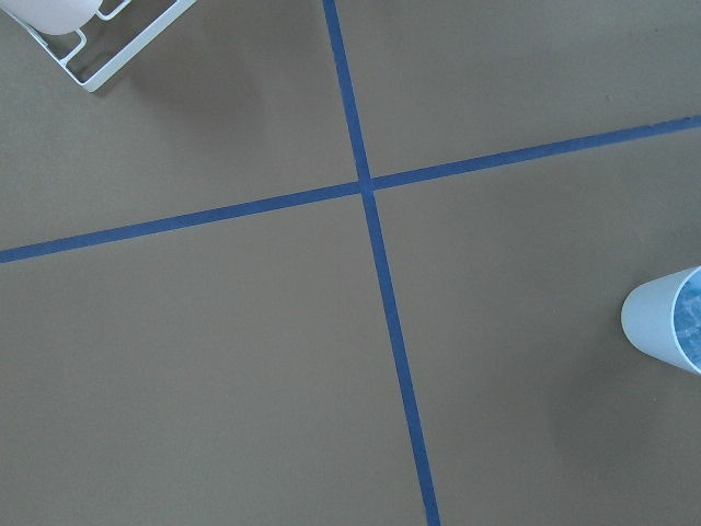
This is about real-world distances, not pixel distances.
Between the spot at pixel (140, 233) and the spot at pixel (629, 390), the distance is 15.8 inches.
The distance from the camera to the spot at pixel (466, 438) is 15.4 inches.
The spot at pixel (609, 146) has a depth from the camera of 16.0 inches.
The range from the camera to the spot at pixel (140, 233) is 15.9 inches.
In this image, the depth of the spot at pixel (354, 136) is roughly 16.1 inches.
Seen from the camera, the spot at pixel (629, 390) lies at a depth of 15.5 inches.
